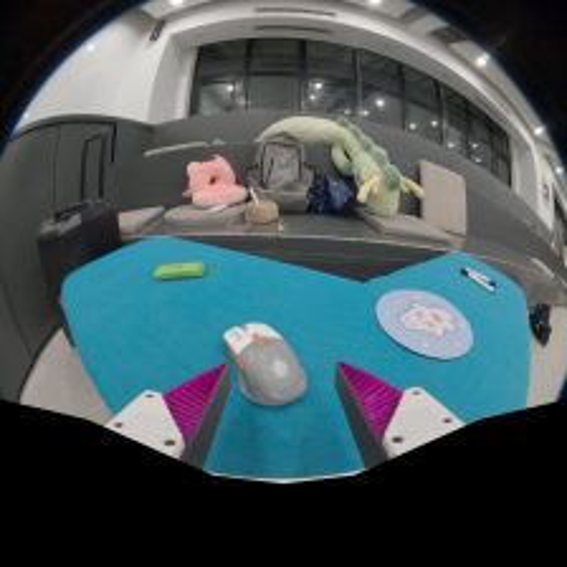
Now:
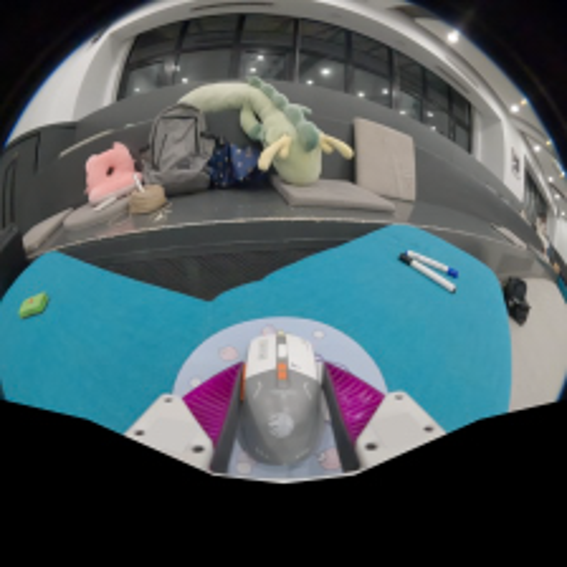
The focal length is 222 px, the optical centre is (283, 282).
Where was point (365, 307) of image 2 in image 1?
[448, 293]
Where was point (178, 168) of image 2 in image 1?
[284, 190]
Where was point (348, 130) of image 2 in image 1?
[414, 170]
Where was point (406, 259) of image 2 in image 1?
[464, 272]
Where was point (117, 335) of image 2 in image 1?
[314, 292]
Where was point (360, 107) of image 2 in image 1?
[420, 146]
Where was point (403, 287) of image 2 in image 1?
[465, 287]
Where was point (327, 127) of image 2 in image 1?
[399, 168]
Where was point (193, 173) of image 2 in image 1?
[299, 196]
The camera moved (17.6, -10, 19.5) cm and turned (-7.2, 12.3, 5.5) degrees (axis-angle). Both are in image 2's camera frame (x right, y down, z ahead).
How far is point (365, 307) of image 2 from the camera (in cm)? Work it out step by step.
In image 1: (448, 293)
Lens distortion: too large to triangulate
Depth: about 29.4 cm
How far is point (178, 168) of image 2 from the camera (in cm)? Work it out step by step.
In image 1: (284, 190)
Lens distortion: too large to triangulate
Depth: about 74.9 cm
